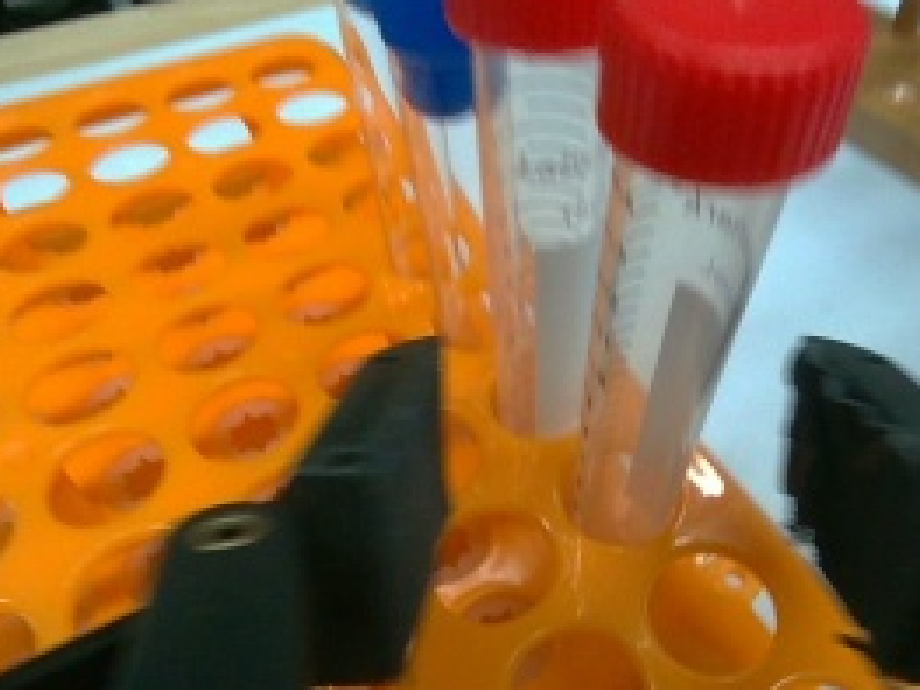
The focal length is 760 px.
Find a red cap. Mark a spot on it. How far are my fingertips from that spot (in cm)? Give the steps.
Where the fingertips would meet: pixel (614, 424), depth ≈ 11.4 cm
Red cap: pixel (732, 36), depth ≈ 5.6 cm
Forward = object depth − fingertip depth = 5.6 − 11.4 = -5.8 cm
Right of the fingertips ≈ 0.4 cm
Down from the fingertips ≈ -3.2 cm
Straight-line distance = √(forward² + right² + down²) = √((-5.8)² + 0.4² + (-3.2)²) = 6.6 cm
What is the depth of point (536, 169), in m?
0.088
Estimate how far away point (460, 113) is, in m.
0.099
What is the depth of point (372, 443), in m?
0.074
